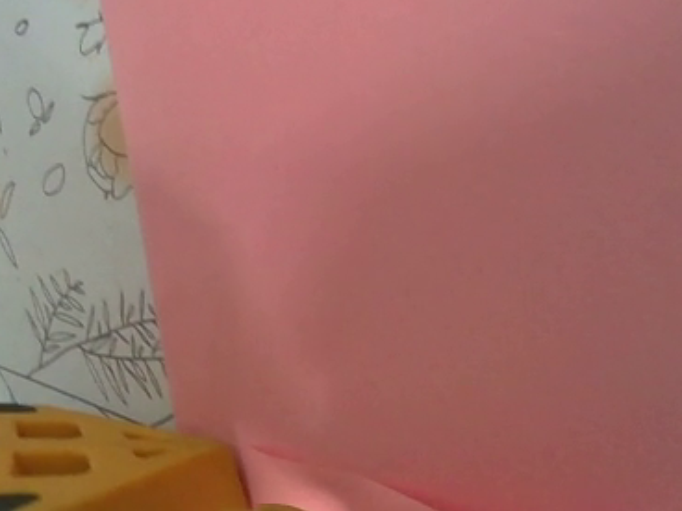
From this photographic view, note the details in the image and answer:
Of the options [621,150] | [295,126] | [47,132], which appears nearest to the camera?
[621,150]

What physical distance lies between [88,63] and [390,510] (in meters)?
0.083

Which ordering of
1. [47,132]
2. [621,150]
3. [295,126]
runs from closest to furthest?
[621,150] < [295,126] < [47,132]

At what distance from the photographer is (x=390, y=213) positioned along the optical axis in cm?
8.7

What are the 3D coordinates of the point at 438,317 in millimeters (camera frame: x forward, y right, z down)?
(86, 11, 7)

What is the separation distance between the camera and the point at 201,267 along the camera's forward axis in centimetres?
10.9

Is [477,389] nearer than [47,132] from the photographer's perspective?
Yes

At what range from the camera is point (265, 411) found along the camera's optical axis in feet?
0.349

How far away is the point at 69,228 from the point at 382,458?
0.071 meters

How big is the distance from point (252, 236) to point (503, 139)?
0.125 ft

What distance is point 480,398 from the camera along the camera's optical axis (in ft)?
0.278

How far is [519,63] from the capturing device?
7.6 cm

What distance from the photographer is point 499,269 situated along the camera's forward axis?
0.081 meters

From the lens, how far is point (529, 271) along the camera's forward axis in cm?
7.9

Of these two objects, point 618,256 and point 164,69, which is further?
point 164,69

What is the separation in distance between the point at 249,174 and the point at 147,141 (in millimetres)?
22

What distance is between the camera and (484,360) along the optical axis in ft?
0.274

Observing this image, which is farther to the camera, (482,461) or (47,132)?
(47,132)

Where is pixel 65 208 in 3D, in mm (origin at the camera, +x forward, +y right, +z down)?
(127, -50, -9)

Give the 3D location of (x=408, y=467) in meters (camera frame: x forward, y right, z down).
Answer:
(0.093, 0.008, 0.027)

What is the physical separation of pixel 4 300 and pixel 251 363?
7.1 cm

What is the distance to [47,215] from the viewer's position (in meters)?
0.131

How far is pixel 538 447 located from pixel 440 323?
0.056 feet
